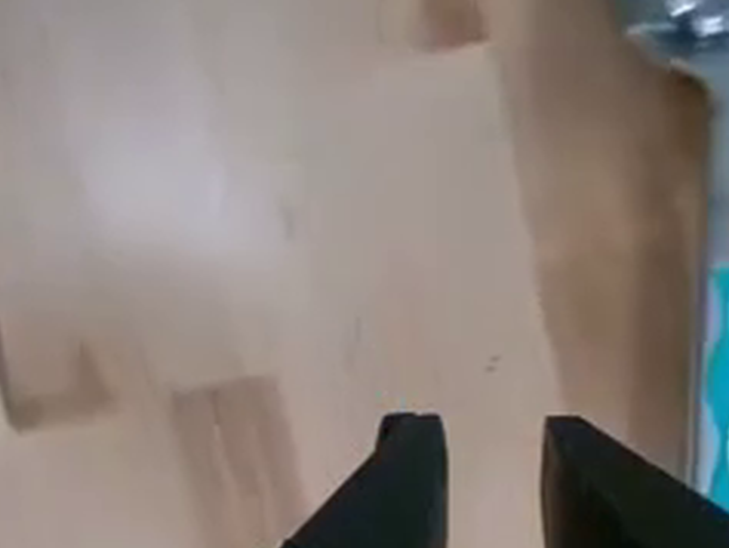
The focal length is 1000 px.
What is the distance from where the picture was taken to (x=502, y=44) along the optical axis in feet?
0.52

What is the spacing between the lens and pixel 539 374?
16.1 centimetres

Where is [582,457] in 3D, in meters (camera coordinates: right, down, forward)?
(0.020, 0.017, 0.092)

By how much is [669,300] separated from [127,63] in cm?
9.3

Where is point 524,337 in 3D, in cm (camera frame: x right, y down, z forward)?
(2.6, 1.0, 16.0)

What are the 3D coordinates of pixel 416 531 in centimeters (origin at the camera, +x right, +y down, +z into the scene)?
(0.4, 2.0, 7.7)

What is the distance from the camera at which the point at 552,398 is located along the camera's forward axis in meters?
0.16

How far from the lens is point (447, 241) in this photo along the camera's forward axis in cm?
15.9

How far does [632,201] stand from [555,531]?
7.6 cm

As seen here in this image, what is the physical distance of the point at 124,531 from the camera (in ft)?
0.53

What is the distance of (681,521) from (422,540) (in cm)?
2.1

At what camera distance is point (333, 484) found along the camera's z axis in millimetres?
162

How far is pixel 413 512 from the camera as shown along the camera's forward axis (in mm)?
80

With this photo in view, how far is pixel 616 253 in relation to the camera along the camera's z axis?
0.523ft

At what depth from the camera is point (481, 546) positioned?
16.2 cm

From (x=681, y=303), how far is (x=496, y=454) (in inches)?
1.52

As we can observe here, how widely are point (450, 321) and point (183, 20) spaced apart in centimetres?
6.2

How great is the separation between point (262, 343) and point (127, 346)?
2.1 cm
